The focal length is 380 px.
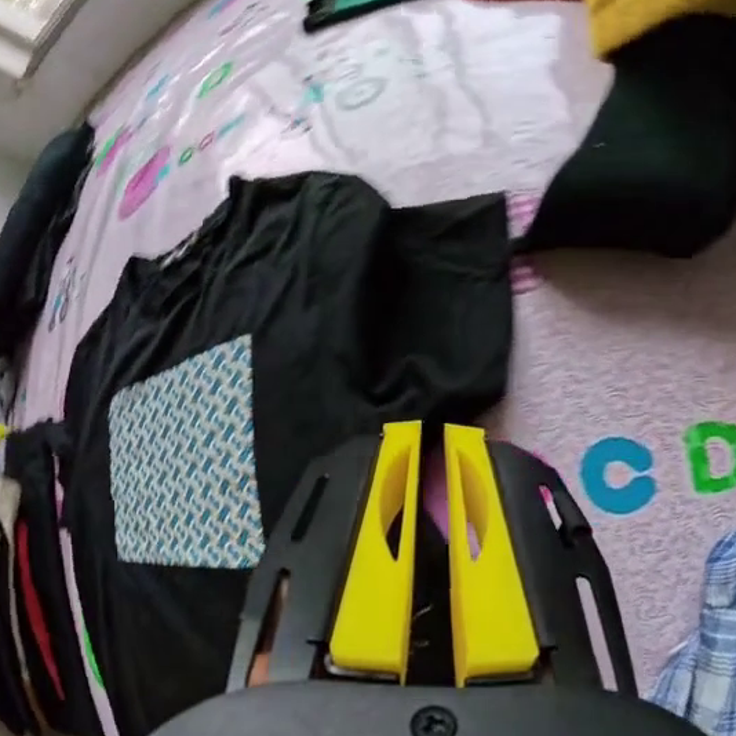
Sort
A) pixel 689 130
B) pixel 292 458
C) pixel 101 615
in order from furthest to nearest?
pixel 101 615, pixel 292 458, pixel 689 130

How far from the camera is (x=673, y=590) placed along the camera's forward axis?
0.139 metres

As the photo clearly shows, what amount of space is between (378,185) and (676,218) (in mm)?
224

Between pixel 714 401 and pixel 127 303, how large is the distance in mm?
596

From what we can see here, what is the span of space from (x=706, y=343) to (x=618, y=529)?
0.118m

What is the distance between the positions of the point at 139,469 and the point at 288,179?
32.8 cm

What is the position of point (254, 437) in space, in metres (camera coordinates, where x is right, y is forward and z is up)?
(-0.091, 0.298, -0.053)

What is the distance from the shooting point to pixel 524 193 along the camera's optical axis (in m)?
0.240

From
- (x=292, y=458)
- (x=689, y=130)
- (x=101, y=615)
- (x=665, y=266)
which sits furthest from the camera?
(x=101, y=615)

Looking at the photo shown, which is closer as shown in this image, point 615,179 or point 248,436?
point 615,179

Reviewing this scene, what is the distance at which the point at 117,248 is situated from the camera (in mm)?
555

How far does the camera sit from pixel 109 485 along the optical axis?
40.3 cm

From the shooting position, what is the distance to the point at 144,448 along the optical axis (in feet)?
1.240

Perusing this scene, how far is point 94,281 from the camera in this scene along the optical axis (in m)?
0.580

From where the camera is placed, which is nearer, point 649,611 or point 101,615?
point 649,611

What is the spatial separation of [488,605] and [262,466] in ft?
0.831

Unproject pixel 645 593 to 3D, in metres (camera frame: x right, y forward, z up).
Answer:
(0.147, 0.147, -0.118)

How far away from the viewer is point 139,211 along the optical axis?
1.797 ft

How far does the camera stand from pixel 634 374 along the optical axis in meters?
0.181

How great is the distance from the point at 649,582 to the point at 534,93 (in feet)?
1.188

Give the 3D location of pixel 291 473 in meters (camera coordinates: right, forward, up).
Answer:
(-0.057, 0.272, -0.075)

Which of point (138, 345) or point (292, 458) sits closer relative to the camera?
point (292, 458)

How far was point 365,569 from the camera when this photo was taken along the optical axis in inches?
2.67
